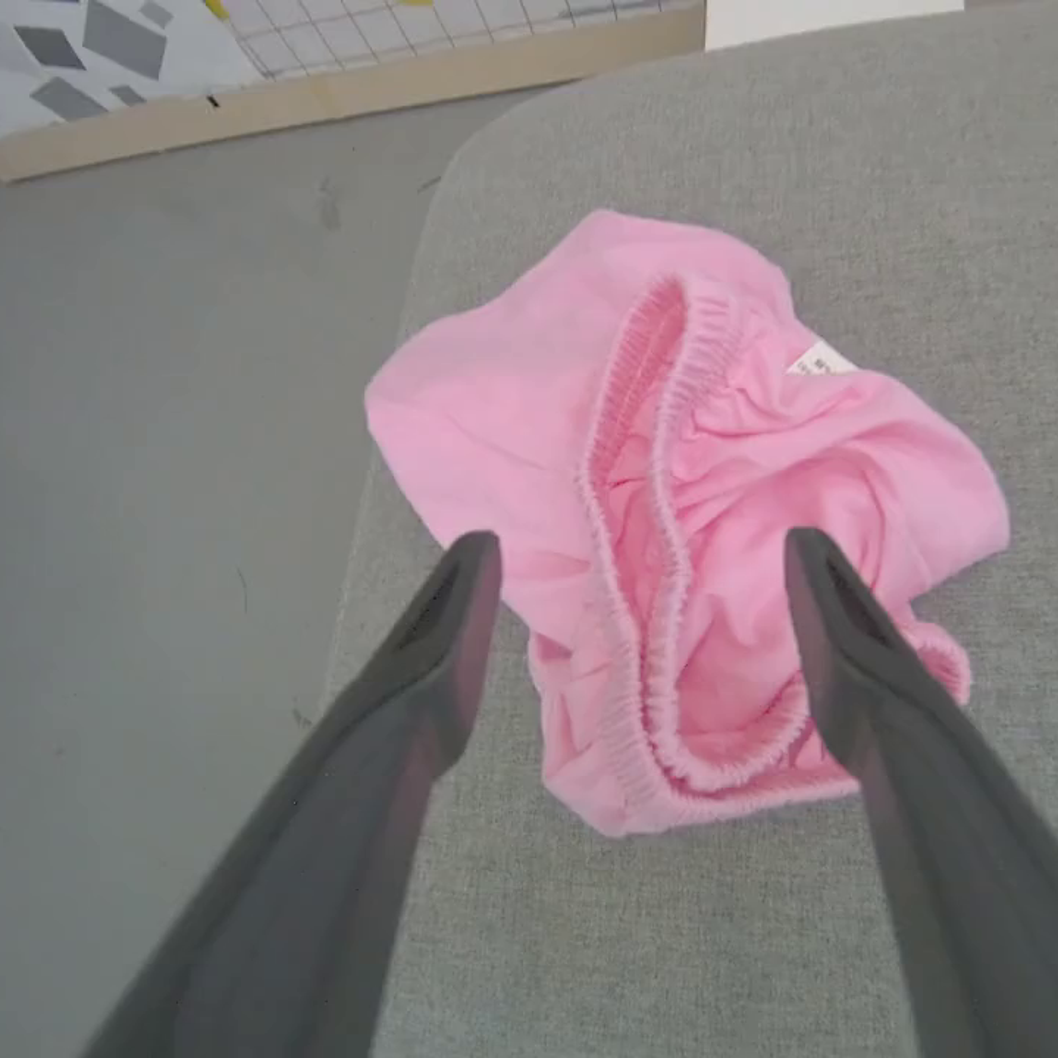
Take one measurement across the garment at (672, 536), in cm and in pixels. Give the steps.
Physical size: about 11.8 cm
Endpoints: (529, 634), (898, 382)
Size in the image = sqrt((898 - 529)^2 + (634 - 382)^2) = 447 px
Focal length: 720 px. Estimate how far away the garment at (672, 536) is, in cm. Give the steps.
Distance from the camera = focal length * physical size / size in the image = 720 * 11.8 / 447 = 19.0 cm
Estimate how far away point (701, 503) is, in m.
0.178
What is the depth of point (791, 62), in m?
0.305
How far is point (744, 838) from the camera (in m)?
0.194
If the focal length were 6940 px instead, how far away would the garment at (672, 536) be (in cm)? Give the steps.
Distance from the camera = focal length * physical size / size in the image = 6940 * 11.8 / 447 = 183.2 cm
